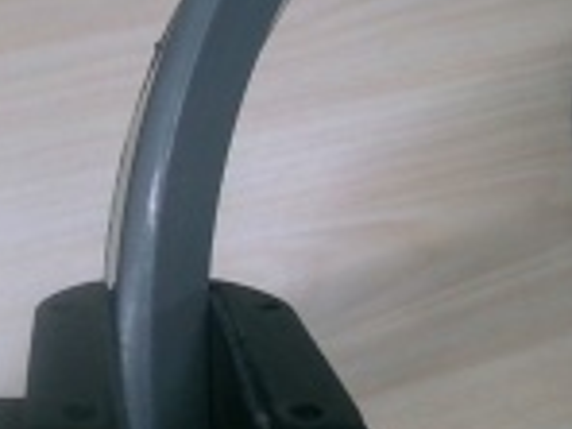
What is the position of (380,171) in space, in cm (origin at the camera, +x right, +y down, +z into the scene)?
(4.0, -1.8, 40.4)

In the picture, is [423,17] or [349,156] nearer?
[349,156]

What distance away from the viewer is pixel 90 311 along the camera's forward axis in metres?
0.095

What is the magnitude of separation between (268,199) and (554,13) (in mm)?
182

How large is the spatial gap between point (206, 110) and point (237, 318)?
25 millimetres

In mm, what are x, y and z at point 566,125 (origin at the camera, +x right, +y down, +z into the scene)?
(127, -40, 445)

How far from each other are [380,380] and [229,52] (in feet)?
0.940

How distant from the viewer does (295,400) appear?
8.0cm

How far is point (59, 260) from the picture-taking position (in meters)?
0.342

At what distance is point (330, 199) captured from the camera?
39.2 cm

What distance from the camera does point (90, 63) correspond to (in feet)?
1.229

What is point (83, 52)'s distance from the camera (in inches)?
14.75

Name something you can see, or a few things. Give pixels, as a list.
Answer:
- ring (187, 144)

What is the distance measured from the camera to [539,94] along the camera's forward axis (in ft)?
1.462

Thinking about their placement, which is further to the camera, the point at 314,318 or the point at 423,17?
the point at 423,17

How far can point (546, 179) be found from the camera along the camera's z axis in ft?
1.414

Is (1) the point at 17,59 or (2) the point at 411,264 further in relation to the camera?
(2) the point at 411,264

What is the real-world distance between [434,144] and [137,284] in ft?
1.104
